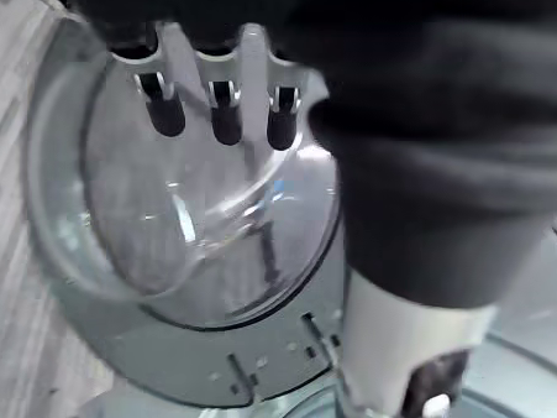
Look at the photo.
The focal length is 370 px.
**Question:** Would you say the surface at (308, 61) is behind the surface at (389, 400), depth-wise, from the camera's view? Return JSON.
**Answer:** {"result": false}

**Question:** Would you say the surface at (514, 51) is behind the surface at (420, 323), depth-wise, from the camera's view? Return JSON.
**Answer:** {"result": false}

**Question:** I'd like the distance from the camera to the surface at (313, 131). (in mm) Return JSON.
**Answer:** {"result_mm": 67}

**Question:** I'm checking: the surface at (378, 113) further than 90 millimetres from the camera? Return JSON.
**Answer:** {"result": false}

**Question:** Camera distance of the surface at (505, 191) (mm)? Return JSON.
**Answer:** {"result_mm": 53}

